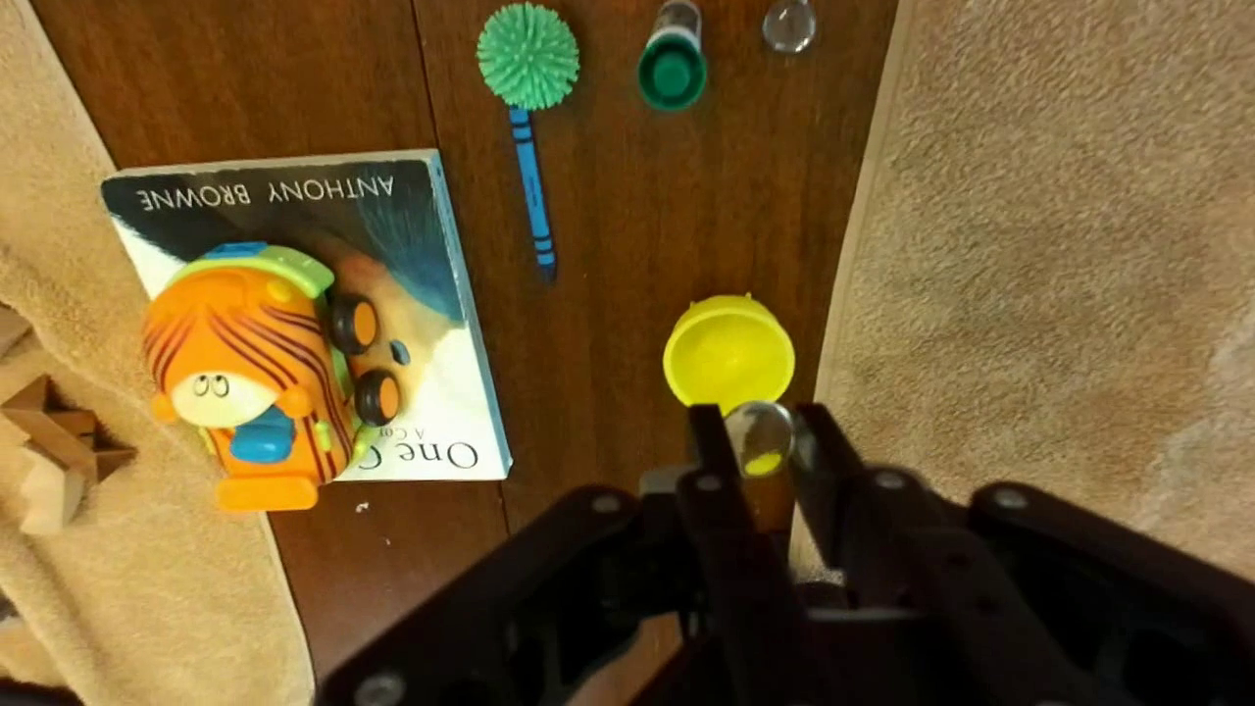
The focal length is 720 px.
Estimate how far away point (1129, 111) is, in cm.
28.8
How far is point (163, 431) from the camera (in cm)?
41.3
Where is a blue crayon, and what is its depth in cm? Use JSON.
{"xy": [521, 121], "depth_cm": 30.5}
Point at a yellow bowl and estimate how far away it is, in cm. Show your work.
Position in the image: (729, 346)
Endpoints: (664, 371), (788, 336)
Apparent span = sqrt((788 - 664)**2 + (371 - 336)**2) = 129 px
Real span ~ 5.9 cm
Distance from the camera = focal length * real span / apparent span = 720 * 5.9 / 129 = 32.9 cm
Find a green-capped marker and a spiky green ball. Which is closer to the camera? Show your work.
Green-capped marker: at (669, 70), depth ~ 20.6 cm
Spiky green ball: at (529, 52), depth ~ 27.0 cm
Comparison: 20.6 < 27.0
Closer to the camera: green-capped marker
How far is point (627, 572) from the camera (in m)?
0.12
